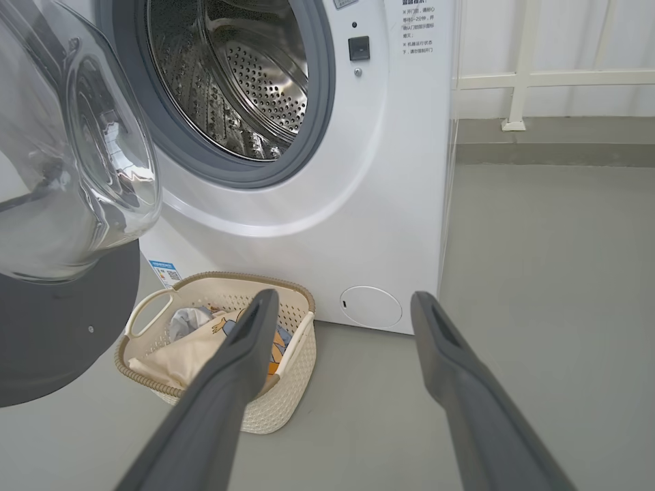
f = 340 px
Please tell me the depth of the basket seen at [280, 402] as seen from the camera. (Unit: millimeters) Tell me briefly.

The basket seen at [280, 402] sits about 442 mm away.

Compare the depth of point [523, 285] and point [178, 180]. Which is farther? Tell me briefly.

The farther one is point [523, 285].

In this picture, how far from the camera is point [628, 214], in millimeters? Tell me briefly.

I'd estimate 754 mm.

